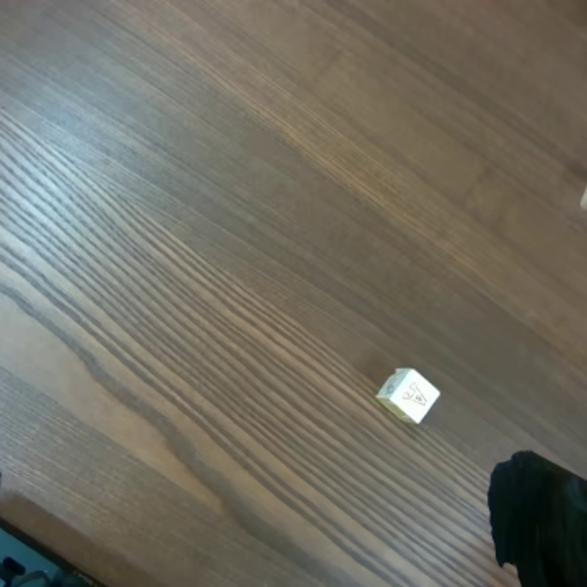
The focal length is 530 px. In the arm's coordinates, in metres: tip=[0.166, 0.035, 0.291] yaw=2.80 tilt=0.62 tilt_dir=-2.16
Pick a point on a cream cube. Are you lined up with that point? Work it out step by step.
Cream cube: at (408, 393)
Where the gripper would land if it went straight down: (176, 399)
Gap right in the image: about 0.169 m
Gap up in the image: about 0.004 m
Image right, in the arm's axes = (cos(yaw), sin(yaw)) = (cos(2.80), sin(2.80)) = (-0.942, 0.335)
Image up, in the arm's axes = (-sin(yaw), cos(yaw)) = (-0.335, -0.942)
Move = gap right * image right + gap up * image up = 0.169 * (-0.942, 0.335) + 0.004 * (-0.335, -0.942) = (-0.161, 0.053) m
Goal = tip + move = (0.166, 0.035) + (-0.161, 0.053) = (0.005, 0.088) m
Distance to move = sqrt((-0.161)^2 + 0.053^2) = 0.169 m
Lined up (within 0.02 m)? 0.169 >= 0.02, so no
